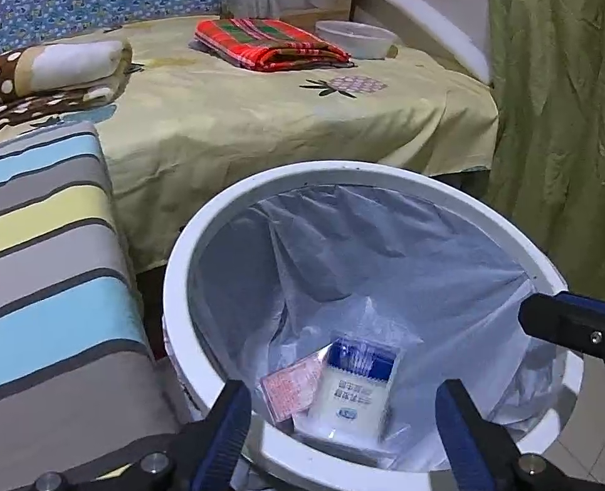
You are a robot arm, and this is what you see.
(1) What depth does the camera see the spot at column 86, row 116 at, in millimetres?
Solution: The camera is 525 mm from the spot at column 86, row 116.
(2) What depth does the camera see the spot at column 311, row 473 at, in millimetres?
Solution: The camera is 118 mm from the spot at column 311, row 473.
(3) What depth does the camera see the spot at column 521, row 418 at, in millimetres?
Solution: The camera is 162 mm from the spot at column 521, row 418.
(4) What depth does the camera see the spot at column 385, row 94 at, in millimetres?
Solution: The camera is 701 mm from the spot at column 385, row 94.
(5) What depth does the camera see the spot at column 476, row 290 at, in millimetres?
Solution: The camera is 264 mm from the spot at column 476, row 290.
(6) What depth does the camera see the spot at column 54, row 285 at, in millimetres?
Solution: The camera is 179 mm from the spot at column 54, row 285.
